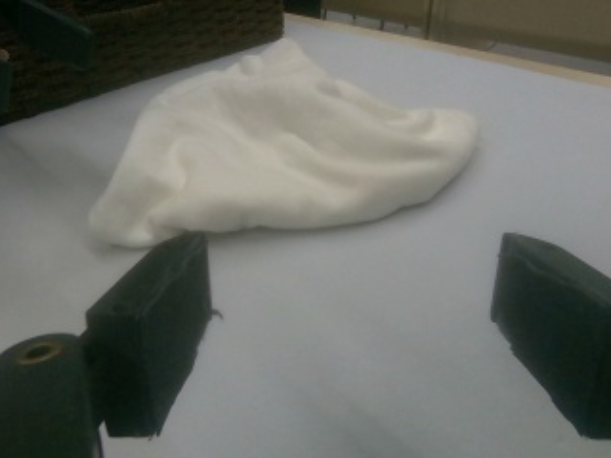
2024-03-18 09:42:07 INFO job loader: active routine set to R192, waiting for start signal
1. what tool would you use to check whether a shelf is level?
a spirit level
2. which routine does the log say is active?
R192
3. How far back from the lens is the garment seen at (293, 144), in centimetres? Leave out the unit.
24.1
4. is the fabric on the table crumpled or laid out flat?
crumpled
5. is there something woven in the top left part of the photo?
yes, there is
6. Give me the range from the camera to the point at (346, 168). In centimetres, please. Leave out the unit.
22.2
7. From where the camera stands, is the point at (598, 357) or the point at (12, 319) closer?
point at (598, 357)
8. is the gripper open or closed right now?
it's open
